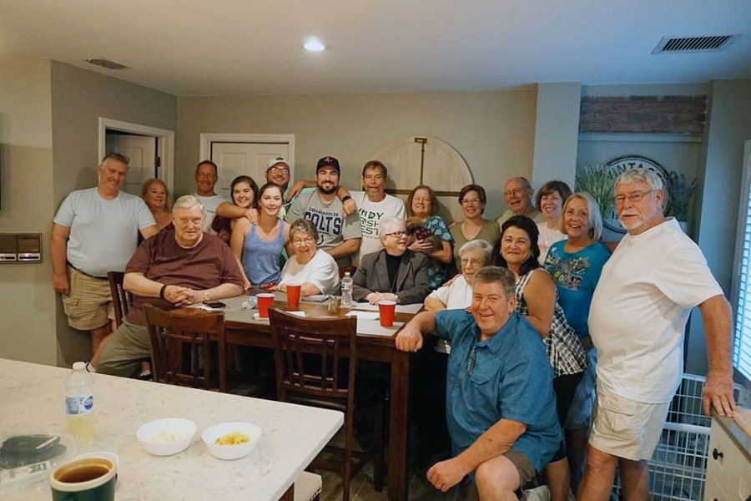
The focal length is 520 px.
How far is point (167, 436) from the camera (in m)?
1.256
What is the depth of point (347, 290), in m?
3.019
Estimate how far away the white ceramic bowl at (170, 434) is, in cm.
125.9
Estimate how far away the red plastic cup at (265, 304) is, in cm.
265.2
